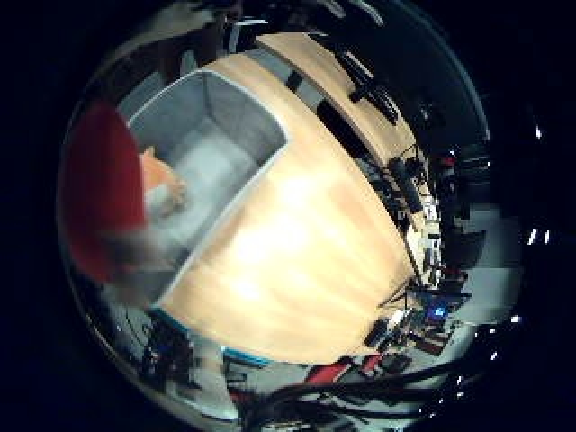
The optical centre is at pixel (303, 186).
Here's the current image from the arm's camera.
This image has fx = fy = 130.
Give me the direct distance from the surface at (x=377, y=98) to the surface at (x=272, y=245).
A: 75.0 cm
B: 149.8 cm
A
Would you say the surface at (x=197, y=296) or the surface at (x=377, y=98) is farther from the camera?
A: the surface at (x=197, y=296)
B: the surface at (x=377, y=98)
B
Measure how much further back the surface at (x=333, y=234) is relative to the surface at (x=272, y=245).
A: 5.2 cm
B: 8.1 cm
B
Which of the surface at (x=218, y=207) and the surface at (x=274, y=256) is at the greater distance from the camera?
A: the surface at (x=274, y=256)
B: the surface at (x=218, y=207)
A
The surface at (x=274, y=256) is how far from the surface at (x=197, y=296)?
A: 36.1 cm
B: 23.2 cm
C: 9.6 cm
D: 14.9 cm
B
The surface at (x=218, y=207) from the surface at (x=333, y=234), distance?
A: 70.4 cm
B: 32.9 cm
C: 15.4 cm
B
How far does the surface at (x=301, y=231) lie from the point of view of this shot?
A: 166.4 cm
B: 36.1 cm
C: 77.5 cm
B
